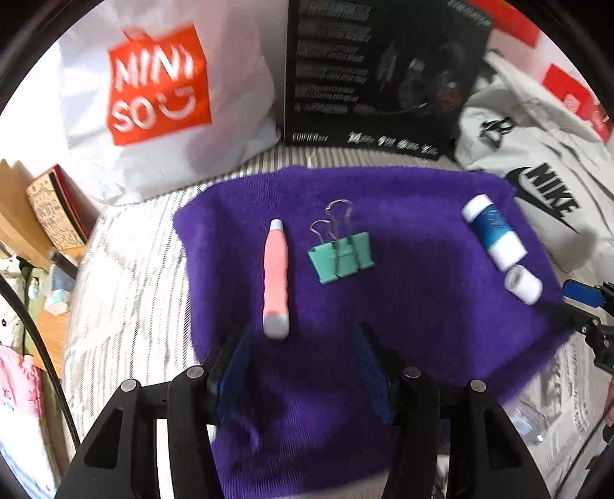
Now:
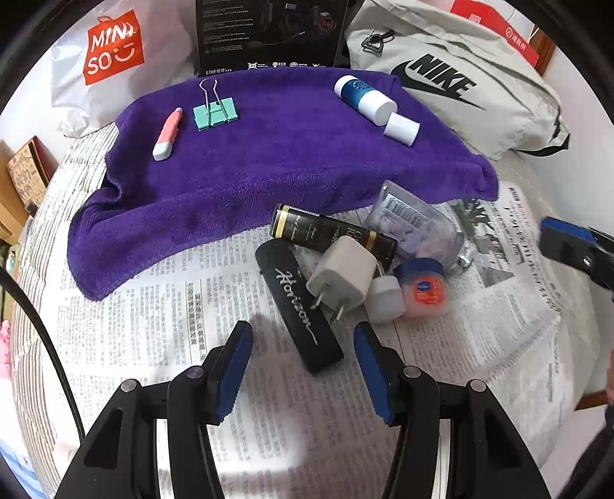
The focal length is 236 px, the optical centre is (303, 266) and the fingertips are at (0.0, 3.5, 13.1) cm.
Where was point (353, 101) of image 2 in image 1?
[485, 239]
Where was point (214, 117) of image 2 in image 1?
[343, 265]
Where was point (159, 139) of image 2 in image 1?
[265, 298]
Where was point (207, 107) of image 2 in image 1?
[335, 248]
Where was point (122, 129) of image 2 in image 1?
[194, 258]
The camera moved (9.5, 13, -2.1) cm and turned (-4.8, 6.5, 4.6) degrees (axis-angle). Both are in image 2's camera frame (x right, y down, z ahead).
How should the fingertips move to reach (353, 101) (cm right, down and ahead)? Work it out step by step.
In image 1: (485, 239)
Lens distortion: too large to triangulate
Estimated depth ≈ 21.1 cm
Right of the camera ≈ 5.6 cm
Down from the camera ≈ -18.4 cm
Offset = (right, down, depth) − fingertips = (5.6, -18.4, 21.1) − (0.0, 3.5, 13.1) = (5.6, -21.9, 8.0) cm
Would closing now pinch that exact spot? no
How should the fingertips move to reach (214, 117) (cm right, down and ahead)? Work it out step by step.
In image 1: (343, 265)
Lens distortion: too large to triangulate
Estimated depth ≈ 18.5 cm
Right of the camera ≈ -8.7 cm
Down from the camera ≈ -14.6 cm
Offset = (right, down, depth) − fingertips = (-8.7, -14.6, 18.5) − (0.0, 3.5, 13.1) = (-8.7, -18.1, 5.4) cm
Would closing now pinch that exact spot? no
